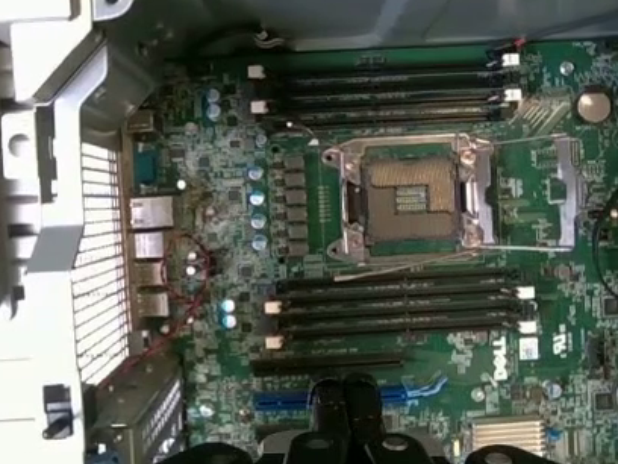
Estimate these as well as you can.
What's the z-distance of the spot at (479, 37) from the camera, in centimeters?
Its depth is about 34.3 cm.
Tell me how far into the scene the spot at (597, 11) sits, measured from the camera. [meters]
Roughly 0.301 m from the viewpoint.
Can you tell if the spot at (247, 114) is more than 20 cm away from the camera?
Yes
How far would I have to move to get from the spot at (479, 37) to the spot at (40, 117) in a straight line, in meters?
The distance is about 0.244 m.
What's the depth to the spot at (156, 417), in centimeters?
Its depth is about 29.4 cm.
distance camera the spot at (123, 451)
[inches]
Its depth is about 10.0 in.
